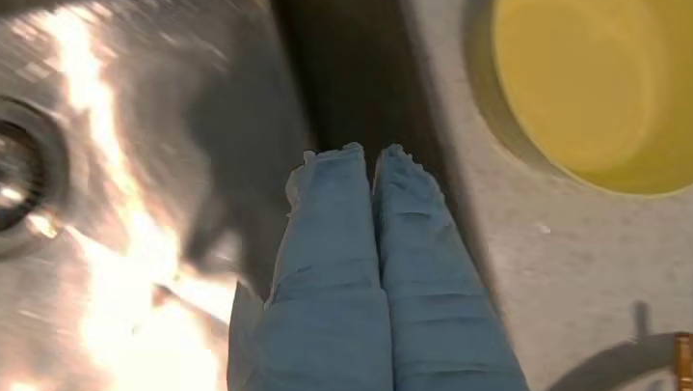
How far is the bowl at (x=631, y=39) from me, looking through this camera? In centimetres, please.

about 31.2 cm

What is the Euclidean distance between the bowl at (x=631, y=39) and the surface at (x=160, y=27)? In centimetres, please.

about 32.5 cm

Estimate depth: the surface at (x=584, y=291). In centimetres, please.

about 29.3 cm

Depth of the surface at (x=534, y=363) from the viewer? In centimetres, please.

about 28.4 cm

In the actual world, the surface at (x=513, y=166) is how far from the surface at (x=534, y=363)? In centimetres, please.

about 8.9 cm

Compute the norm of the vector from the surface at (x=153, y=88) to the surface at (x=552, y=161). In centimetres, please.

about 31.2 cm

Can you measure the surface at (x=584, y=291) to the surface at (x=596, y=300)? In centimetres, please.

about 0.7 cm

What's the depth of the surface at (x=513, y=166) in this frame? In centimetres, please.

about 29.1 cm

